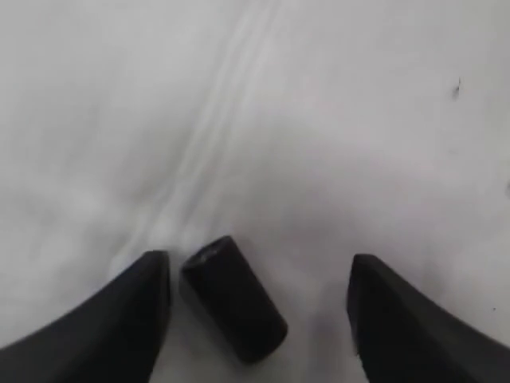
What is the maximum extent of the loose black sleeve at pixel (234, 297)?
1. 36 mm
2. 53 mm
1.
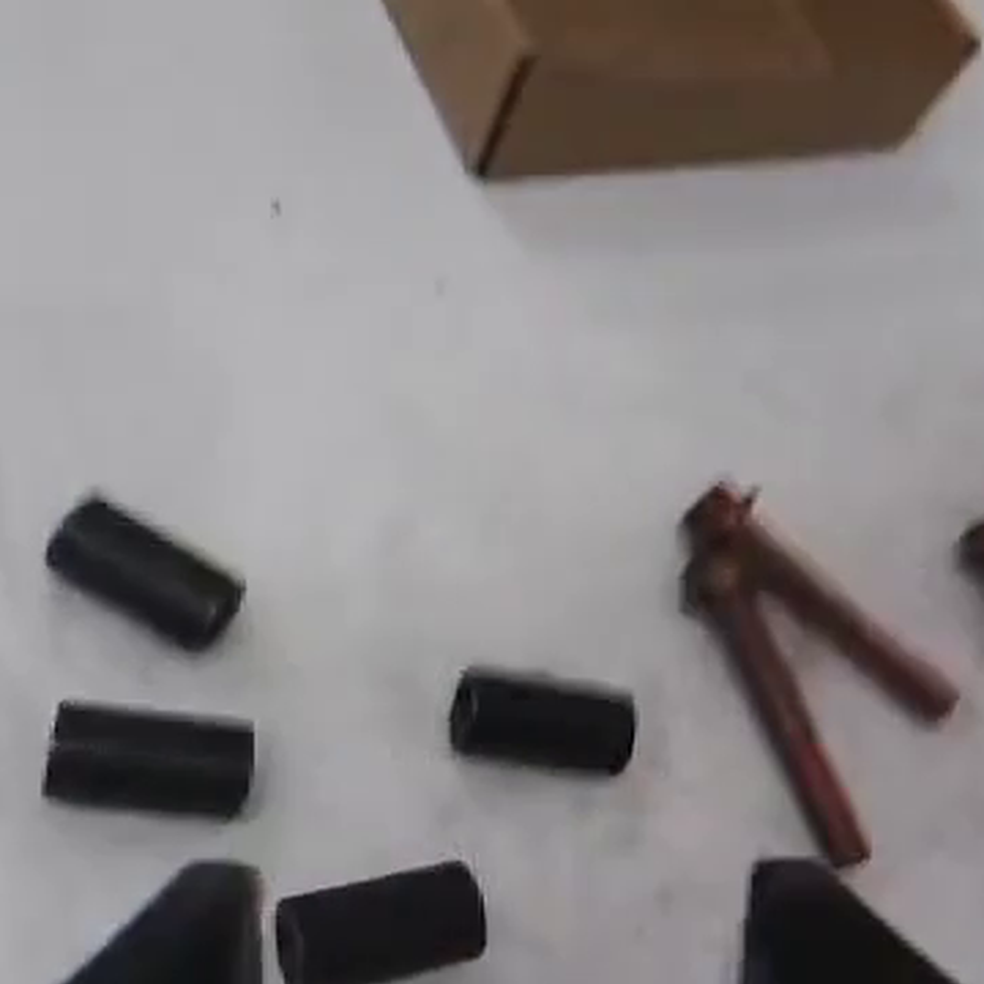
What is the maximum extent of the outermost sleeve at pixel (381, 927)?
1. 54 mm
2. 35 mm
2.
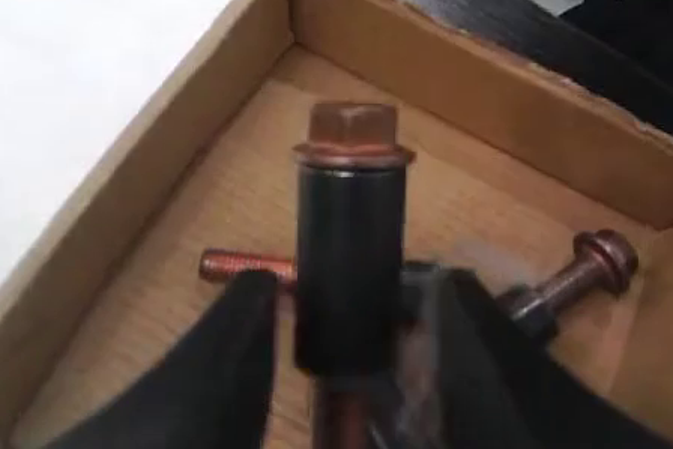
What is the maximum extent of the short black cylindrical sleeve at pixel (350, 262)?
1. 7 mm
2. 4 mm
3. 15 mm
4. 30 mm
4.
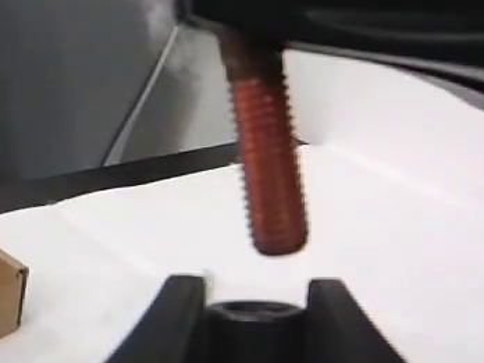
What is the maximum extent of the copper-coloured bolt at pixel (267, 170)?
28 mm
